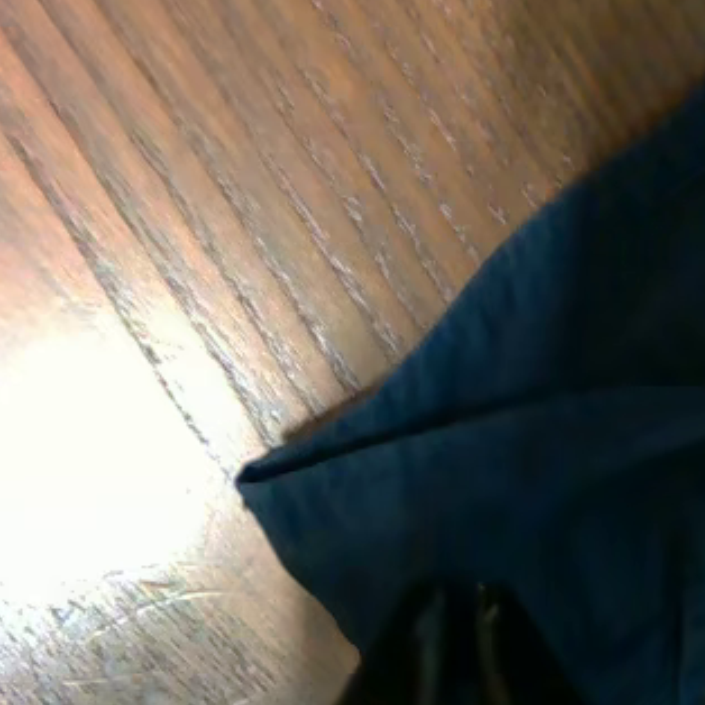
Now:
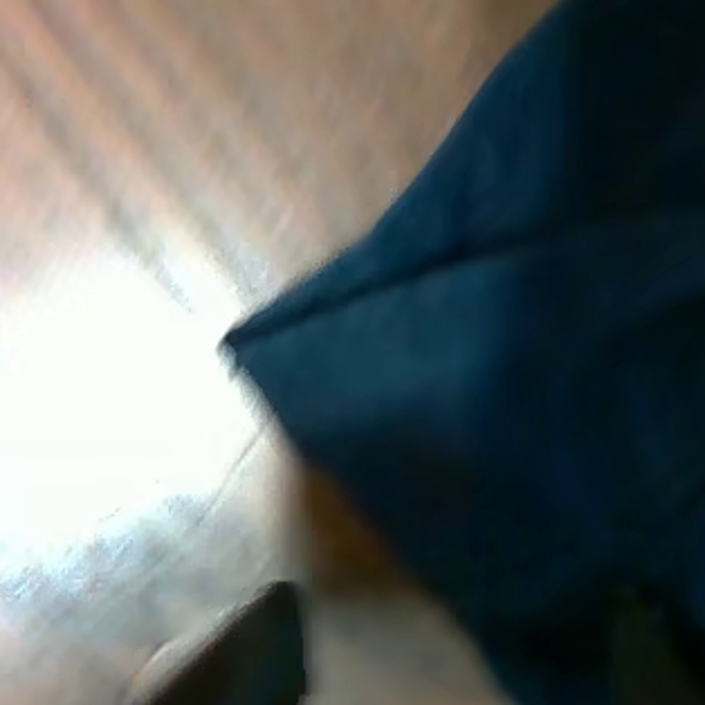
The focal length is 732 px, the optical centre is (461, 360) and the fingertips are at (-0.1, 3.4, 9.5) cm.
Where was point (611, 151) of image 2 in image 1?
[586, 330]
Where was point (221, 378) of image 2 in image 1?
[228, 502]
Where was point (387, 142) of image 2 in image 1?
[392, 309]
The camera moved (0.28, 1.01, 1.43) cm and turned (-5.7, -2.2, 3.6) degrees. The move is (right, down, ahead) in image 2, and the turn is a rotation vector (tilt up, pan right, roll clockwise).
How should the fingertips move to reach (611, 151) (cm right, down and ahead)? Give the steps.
Same point in image 1: (586, 330)
Lens distortion: small
Without the rotation = (586, 330) rotated by (5.7, 2.2, -3.6) degrees = (612, 247)
Parallax in y = 247 - 151 = 96 px
Pixels from centre = 247 - 360 = -113 px
Depth = (focal length · move down - pixels from centre · move ahead) / parallax = (732 · 1.01 - (-113) · 1.43) / 96 = (739.32 - (-161.59)) / 96 = 900.91 / 96 = 9.4 cm
Right of the camera = (x - centre x) · depth / focal length = (611 - 461) · 9.4 / 732 = 1.9 cm
Down from the camera = (y - centre y) · depth / focal length = (151 - 360) · 9.4 / 732 = -2.7 cm
Offset = (right, down, depth) - fingertips = (1.9, -2.7, 9.4) - (-0.1, 3.4, 9.5) = (2.0, -6.1, -0.1) cm
Between the fingers? no
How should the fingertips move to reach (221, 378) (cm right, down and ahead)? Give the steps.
Same point in image 1: (228, 502)
Lens distortion: small
Without the rotation = (228, 502) rotated by (5.7, 2.2, -3.6) degrees = (269, 440)
Parallax in y = 440 - 378 = 62 px
Pixels from centre = 440 - 360 = 80 px
Depth = (focal length · move down - pixels from centre · move ahead) / parallax = (732 · 1.01 - 80 · 1.43) / 62 = (739.32 - 114.4) / 62 = 624.92 / 62 = 10.1 cm
Right of the camera = (x - centre x) · depth / focal length = (221 - 461) · 10.1 / 732 = -3.3 cm
Down from the camera = (y - centre y) · depth / focal length = (378 - 360) · 10.1 / 732 = 0.2 cm
Offset = (right, down, depth) - fingertips = (-3.3, 0.2, 10.1) - (-0.1, 3.4, 9.5) = (-3.2, -3.2, 0.6) cm
Between the fingers? no
